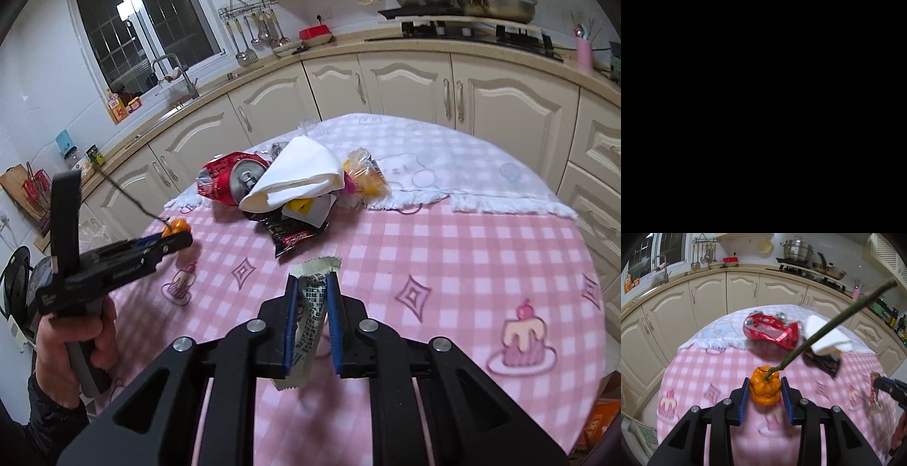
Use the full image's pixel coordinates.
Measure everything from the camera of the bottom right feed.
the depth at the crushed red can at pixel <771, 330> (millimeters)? 164 millimeters
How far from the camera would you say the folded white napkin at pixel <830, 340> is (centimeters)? 16.2 centimeters
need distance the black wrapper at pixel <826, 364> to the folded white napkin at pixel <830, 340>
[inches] 1.7 inches
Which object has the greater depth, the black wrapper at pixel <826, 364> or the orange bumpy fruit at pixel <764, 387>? the black wrapper
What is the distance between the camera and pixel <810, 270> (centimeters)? 64.1 centimeters
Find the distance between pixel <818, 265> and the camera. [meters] 0.618 meters
